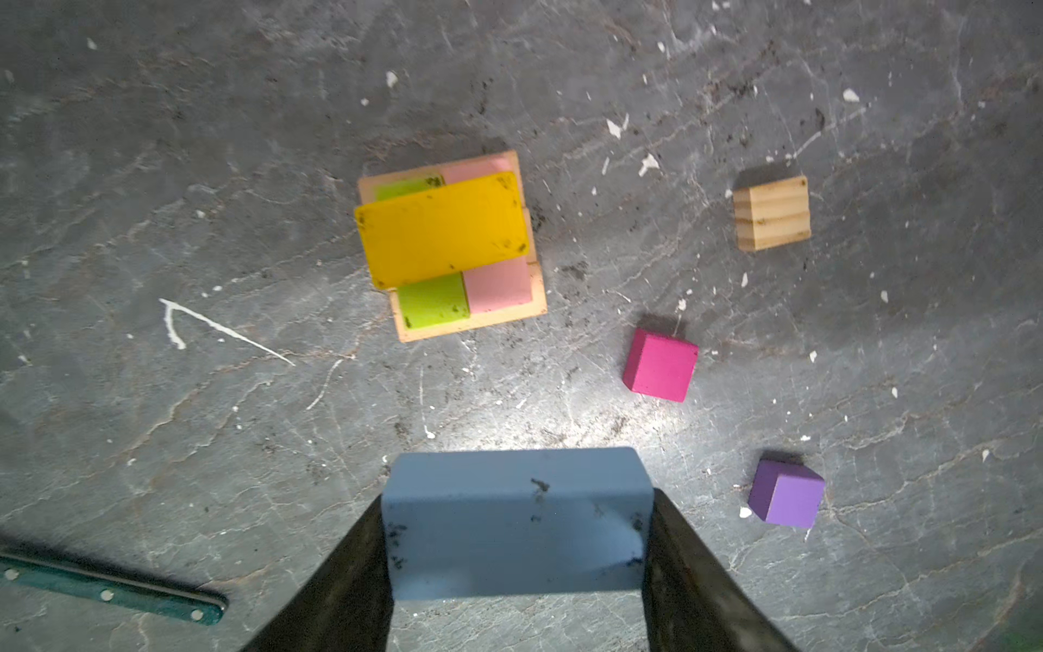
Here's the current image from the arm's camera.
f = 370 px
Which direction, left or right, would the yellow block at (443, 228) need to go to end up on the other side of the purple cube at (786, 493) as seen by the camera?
Right
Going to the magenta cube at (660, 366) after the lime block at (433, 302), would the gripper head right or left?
Right
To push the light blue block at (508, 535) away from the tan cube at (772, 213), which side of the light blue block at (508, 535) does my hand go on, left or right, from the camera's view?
Right
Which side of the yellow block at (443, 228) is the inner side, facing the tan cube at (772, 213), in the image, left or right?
Right
